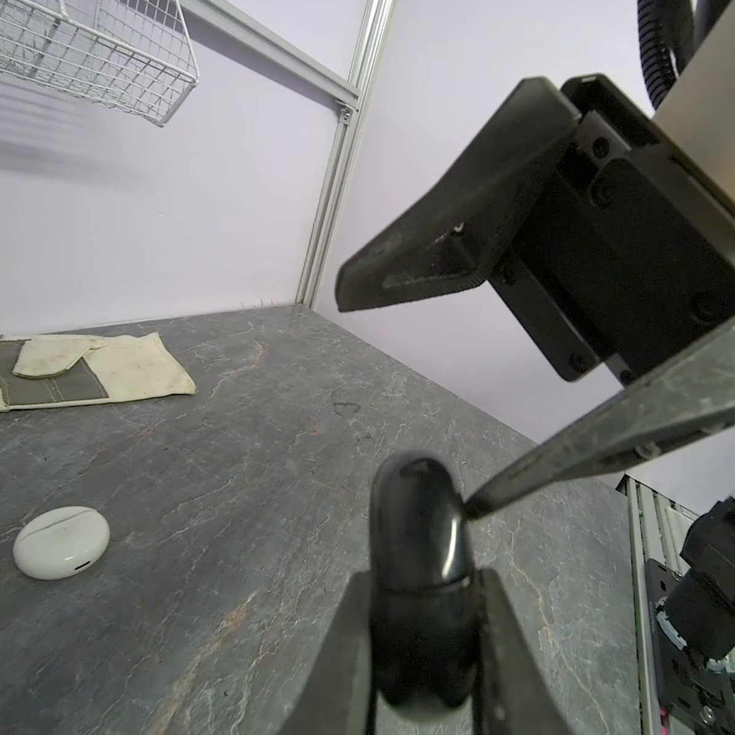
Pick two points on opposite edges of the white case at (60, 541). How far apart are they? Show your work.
Real span ≈ 4.6 cm
Opposite edges: (50, 510), (72, 576)
Span in pixels = √((72 - 50)² + (576 - 510)²) = 70 px
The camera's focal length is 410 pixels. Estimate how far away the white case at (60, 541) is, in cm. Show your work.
Distance from the camera = focal length · real span / span in pixels = 410 · 4.6 / 70 = 26.9 cm
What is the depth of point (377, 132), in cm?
80.5
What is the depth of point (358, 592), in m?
0.08
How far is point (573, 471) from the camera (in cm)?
9.0
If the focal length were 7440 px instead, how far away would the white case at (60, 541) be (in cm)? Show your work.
Distance from the camera = focal length · real span / span in pixels = 7440 · 4.6 / 70 = 488.9 cm
